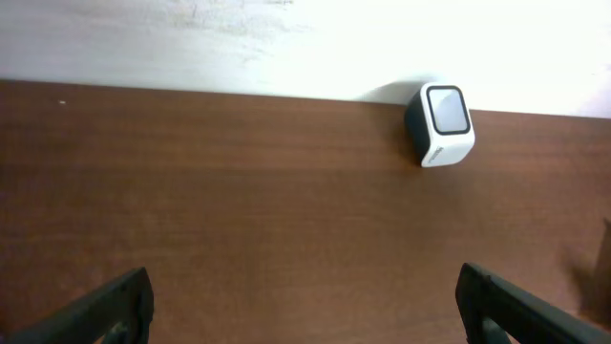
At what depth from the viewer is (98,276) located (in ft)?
1.166

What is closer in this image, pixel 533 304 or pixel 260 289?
pixel 533 304

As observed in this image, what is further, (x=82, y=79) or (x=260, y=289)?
(x=82, y=79)

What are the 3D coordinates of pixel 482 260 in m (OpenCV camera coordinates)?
(0.268, 0.133, 0.469)

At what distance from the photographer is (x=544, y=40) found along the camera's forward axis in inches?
19.90

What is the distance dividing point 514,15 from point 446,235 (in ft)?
1.137

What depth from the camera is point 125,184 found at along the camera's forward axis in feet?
1.366

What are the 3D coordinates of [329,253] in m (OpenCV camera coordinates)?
(0.032, 0.111, 0.426)

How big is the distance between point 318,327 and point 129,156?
0.346 meters

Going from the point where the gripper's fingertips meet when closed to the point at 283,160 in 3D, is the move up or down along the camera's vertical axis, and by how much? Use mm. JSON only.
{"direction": "up", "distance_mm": 54}

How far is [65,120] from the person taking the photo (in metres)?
0.445

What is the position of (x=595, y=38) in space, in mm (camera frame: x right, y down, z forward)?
(481, -224, 513)

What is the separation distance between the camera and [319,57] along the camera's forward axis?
494 mm

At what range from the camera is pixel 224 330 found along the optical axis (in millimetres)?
355

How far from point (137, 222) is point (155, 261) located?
0.058 meters

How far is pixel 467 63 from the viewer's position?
0.536m

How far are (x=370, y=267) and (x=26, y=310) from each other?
400 millimetres

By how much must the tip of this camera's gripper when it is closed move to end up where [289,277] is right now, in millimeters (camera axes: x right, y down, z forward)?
(-21, 101, 304)

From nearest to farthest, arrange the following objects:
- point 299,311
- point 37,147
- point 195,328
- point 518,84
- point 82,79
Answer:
point 195,328, point 299,311, point 37,147, point 82,79, point 518,84

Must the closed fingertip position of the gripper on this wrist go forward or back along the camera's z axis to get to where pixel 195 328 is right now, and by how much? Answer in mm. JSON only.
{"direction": "forward", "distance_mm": 254}

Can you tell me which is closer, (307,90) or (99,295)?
(99,295)

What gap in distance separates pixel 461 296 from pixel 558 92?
29.22 inches

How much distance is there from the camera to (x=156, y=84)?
50.6 cm

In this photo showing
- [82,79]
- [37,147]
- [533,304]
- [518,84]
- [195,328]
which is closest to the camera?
[533,304]

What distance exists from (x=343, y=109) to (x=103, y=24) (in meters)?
0.383

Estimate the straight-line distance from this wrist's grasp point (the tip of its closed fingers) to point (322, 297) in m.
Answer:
0.325

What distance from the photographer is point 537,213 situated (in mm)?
539
